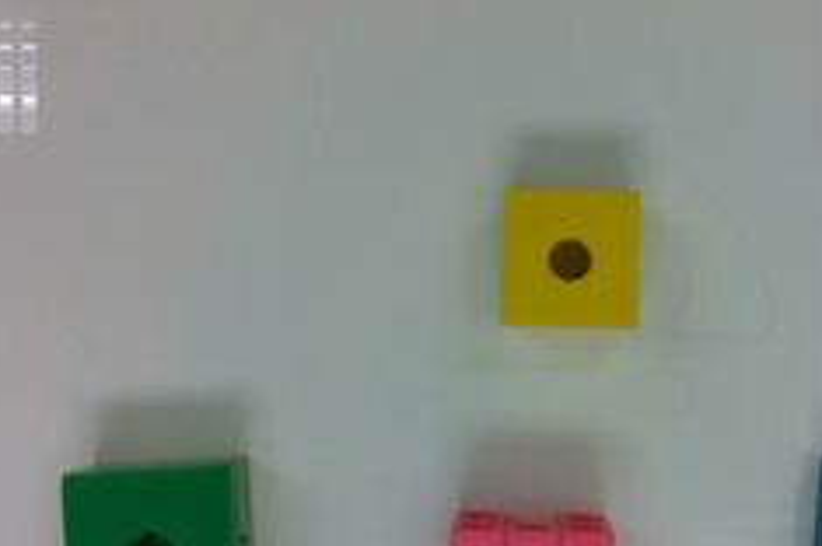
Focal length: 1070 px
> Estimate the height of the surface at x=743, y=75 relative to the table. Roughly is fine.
0 centimetres
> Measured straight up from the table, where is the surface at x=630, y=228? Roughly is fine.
3 centimetres
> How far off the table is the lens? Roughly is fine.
41 centimetres
